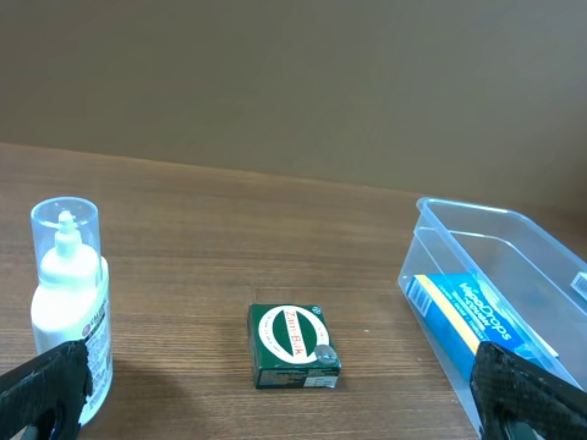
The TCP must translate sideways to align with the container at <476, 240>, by 206 mm to the right.
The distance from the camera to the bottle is 195 mm.
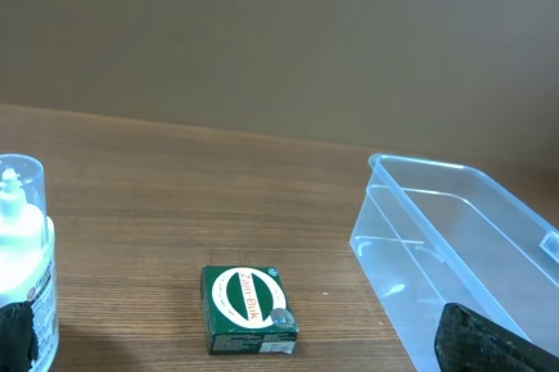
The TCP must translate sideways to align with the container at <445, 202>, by 212 mm to the right.
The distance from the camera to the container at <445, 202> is 429 mm.
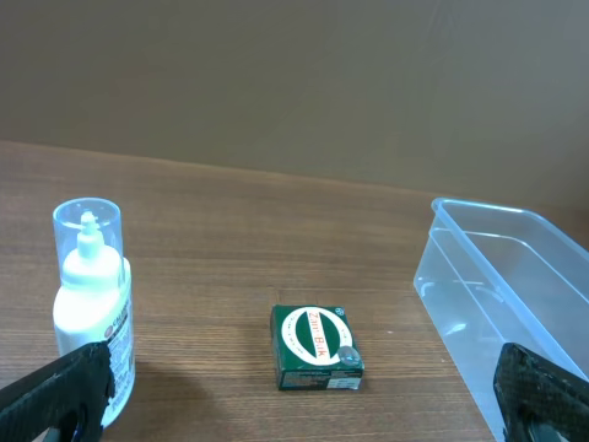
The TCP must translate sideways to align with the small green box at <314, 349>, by 5 mm to the right.
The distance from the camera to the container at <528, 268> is 428 mm.
